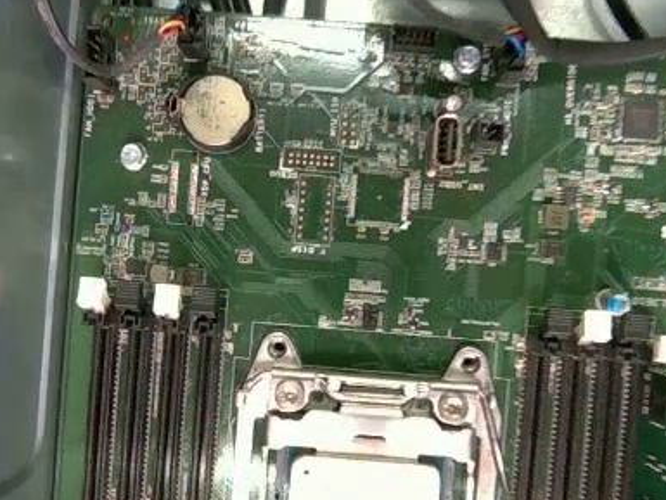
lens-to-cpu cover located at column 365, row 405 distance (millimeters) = 191
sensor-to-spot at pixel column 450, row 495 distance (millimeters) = 192
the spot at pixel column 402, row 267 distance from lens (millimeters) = 199
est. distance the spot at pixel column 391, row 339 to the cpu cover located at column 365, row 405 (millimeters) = 21
